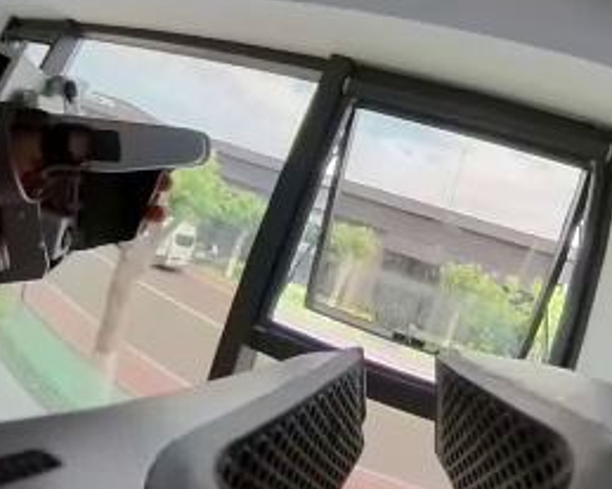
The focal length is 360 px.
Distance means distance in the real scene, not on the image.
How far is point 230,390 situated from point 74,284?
1.678 metres

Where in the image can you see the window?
[315,206]

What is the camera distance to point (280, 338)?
1.030 meters

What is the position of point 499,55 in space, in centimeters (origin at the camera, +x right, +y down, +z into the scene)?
(44.6, -44.0, 67.5)

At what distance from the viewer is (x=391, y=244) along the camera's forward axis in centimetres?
106.2

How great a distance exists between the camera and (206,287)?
1.245 meters

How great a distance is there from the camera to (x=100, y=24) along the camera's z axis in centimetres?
147.7

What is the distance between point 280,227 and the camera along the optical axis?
3.401ft

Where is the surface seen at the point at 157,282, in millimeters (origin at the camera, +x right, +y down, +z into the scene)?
(-544, 145, 1324)

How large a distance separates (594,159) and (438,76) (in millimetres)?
515

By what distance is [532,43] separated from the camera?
1.933 feet

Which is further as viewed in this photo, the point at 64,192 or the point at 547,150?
the point at 547,150

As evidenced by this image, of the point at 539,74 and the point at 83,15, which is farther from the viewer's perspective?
the point at 83,15

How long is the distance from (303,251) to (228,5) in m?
0.789

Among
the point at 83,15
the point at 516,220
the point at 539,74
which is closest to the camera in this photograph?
the point at 539,74

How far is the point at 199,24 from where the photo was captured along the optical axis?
1.143 m

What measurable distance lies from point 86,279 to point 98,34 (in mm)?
1153

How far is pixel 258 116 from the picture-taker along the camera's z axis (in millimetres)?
1206
